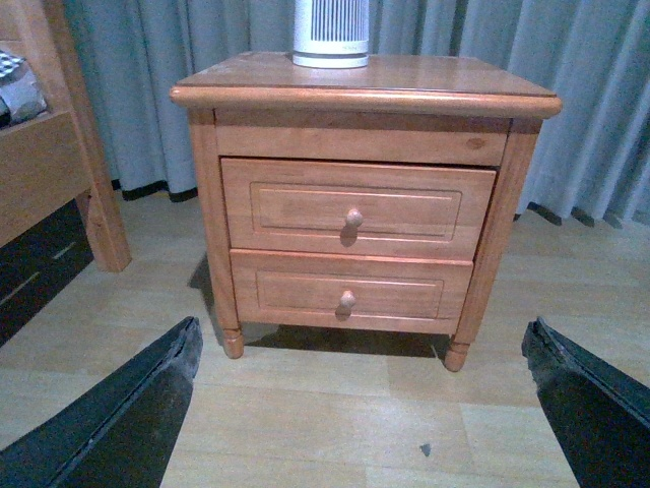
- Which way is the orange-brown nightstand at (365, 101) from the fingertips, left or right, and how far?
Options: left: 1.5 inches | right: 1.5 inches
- right: 1.5 inches
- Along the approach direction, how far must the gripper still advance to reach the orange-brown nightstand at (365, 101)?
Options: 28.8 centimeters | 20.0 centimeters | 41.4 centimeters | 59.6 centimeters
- 41.4 centimeters
